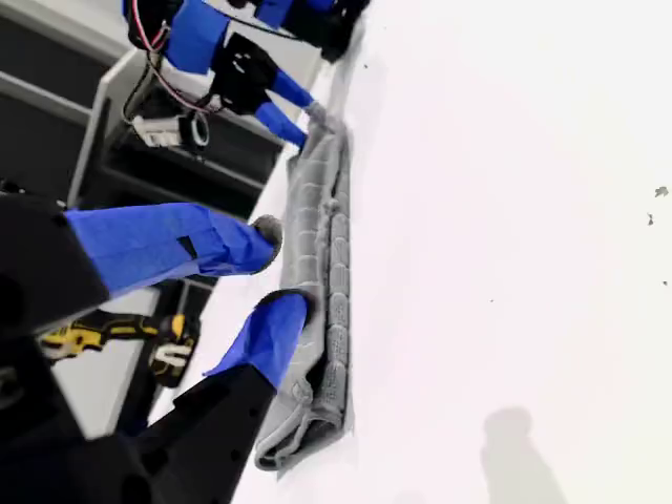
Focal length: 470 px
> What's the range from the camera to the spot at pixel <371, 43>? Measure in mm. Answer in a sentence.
The z-distance from the camera to the spot at pixel <371, 43> is 500 millimetres.
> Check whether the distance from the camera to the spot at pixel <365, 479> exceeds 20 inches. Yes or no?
no
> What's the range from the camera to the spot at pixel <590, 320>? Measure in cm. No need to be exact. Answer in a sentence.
Measured from the camera, the spot at pixel <590, 320> is 15 centimetres away.
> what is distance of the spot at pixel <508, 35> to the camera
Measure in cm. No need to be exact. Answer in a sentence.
The distance between the lens and the spot at pixel <508, 35> is 26 centimetres.
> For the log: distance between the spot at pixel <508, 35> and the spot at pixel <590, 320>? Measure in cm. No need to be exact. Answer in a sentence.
The straight-line distance between the spot at pixel <508, 35> and the spot at pixel <590, 320> is 18 centimetres.
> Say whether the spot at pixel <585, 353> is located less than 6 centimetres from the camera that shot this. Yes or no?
no
